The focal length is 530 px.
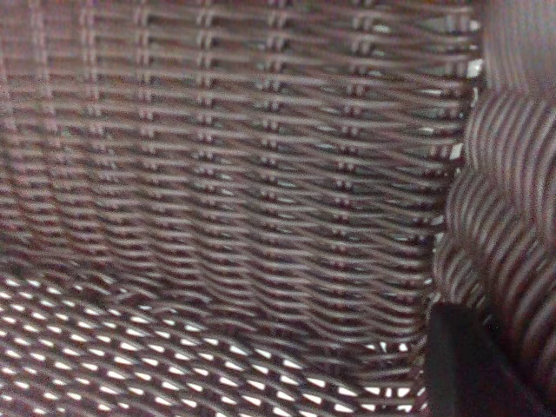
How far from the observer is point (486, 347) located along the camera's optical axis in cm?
10.2

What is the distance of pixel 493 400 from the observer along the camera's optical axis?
86 mm

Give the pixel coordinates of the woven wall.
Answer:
[226, 174]

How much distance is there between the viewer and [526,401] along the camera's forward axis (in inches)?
3.44

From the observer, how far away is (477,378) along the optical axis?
92 mm

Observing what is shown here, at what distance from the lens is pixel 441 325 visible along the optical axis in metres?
0.113

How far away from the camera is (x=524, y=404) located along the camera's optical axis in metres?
0.086

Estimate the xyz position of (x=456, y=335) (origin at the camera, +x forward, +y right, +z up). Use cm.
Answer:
(10.7, 3.7, -2.5)

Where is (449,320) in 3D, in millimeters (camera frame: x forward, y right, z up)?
(114, 38, -23)

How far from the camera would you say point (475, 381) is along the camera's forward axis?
92mm

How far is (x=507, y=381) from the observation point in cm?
9.2
